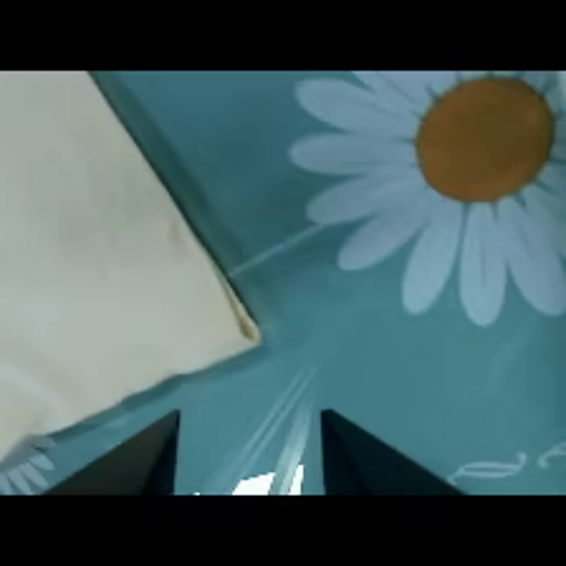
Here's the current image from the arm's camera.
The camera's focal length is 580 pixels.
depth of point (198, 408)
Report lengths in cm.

28.3 cm

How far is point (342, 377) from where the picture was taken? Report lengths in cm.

24.3 cm

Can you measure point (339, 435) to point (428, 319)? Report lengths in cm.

7.1 cm

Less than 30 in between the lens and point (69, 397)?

Yes

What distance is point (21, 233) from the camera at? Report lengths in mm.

282 mm

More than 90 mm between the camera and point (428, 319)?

Yes

